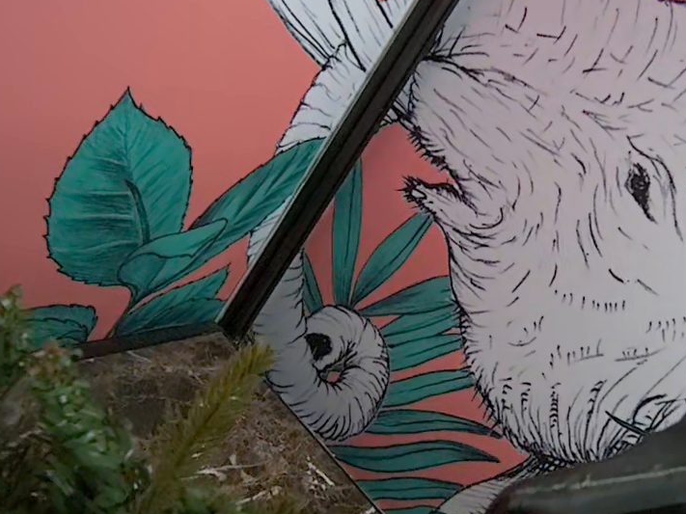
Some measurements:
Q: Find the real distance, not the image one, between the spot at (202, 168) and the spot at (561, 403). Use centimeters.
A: 46 cm
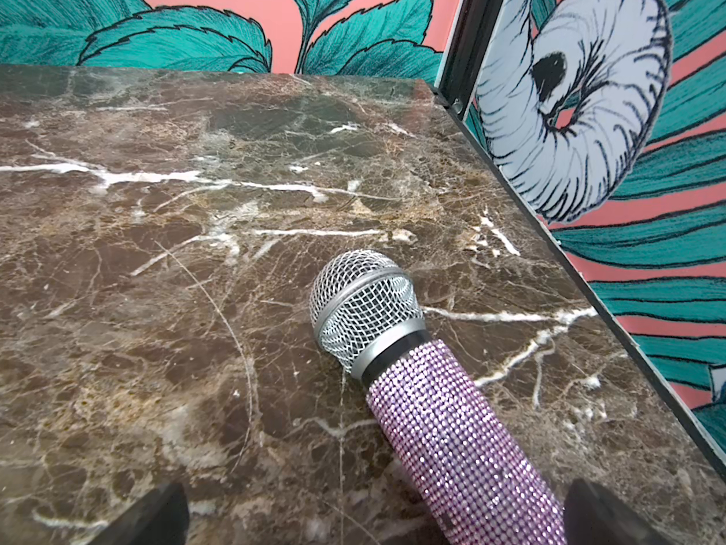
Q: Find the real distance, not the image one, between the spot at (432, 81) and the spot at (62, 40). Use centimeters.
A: 36 cm
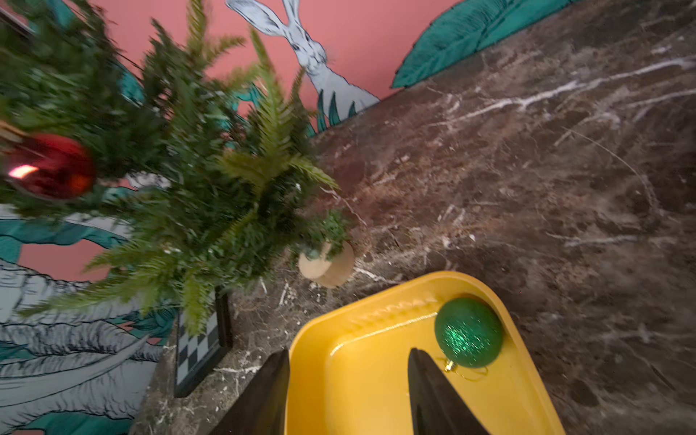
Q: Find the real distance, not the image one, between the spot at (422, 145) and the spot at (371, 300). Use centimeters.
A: 26 cm
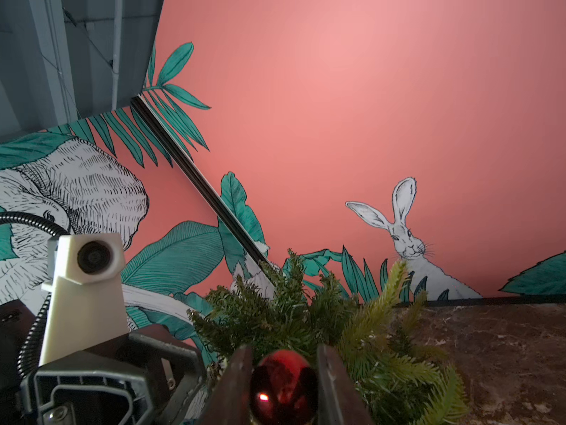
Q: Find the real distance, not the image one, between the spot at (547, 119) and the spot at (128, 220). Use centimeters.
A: 91 cm
